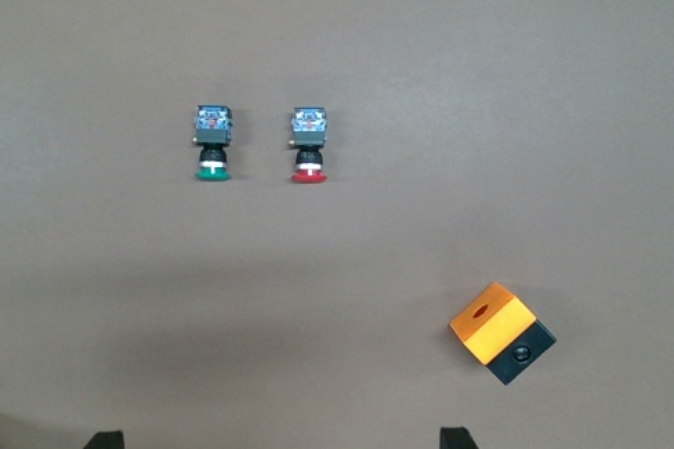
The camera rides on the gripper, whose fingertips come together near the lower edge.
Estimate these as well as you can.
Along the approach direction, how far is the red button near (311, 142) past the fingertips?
0.430 metres
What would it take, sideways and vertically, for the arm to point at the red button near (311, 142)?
0.008 metres right / 0.120 metres up
